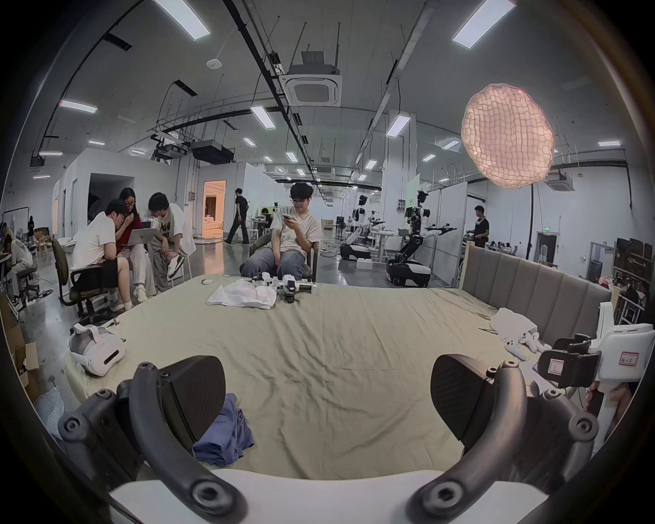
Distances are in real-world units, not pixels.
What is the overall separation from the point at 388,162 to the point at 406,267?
15.505 feet

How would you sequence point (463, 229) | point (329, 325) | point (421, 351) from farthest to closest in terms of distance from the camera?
point (463, 229), point (329, 325), point (421, 351)

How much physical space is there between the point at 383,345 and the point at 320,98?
13.243 feet

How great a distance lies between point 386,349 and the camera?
0.61 meters

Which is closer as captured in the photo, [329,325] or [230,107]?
[329,325]

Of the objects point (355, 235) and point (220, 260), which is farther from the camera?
point (355, 235)

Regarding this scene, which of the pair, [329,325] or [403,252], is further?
[403,252]

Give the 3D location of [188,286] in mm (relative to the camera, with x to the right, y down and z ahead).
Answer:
(-843, 147, 974)

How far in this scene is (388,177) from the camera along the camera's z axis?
19.489ft

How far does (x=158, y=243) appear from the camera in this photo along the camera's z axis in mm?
1526

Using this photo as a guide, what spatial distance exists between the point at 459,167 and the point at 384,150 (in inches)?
159.30

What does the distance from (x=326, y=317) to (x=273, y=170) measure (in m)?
8.41

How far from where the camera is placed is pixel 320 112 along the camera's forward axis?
18.701ft

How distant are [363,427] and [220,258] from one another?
14.837 ft

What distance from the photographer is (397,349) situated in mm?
614

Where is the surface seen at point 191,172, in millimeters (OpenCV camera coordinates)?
(-5420, -3588, 5886)

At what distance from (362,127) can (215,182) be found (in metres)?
6.12

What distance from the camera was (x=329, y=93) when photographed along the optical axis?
2.63m

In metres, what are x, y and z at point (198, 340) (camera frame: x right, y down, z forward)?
(-0.444, 0.269, 0.531)

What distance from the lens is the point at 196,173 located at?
20.248 ft

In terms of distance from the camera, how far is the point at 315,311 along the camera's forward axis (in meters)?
0.87

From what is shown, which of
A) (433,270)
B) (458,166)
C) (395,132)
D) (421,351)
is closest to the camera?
(421,351)

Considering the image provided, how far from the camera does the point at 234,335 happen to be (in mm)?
605
